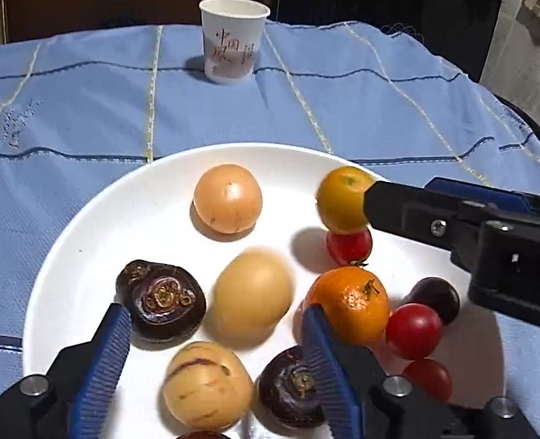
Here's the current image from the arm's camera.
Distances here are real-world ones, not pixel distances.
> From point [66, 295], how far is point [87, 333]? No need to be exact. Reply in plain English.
About 22 millimetres.
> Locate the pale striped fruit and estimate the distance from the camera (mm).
[207, 386], 143 millimetres
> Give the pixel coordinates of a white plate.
[95, 243]
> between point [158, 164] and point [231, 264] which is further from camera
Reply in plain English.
That would be point [158, 164].
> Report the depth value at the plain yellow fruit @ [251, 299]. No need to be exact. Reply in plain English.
The camera is 172 millimetres from the plain yellow fruit @ [251, 299].
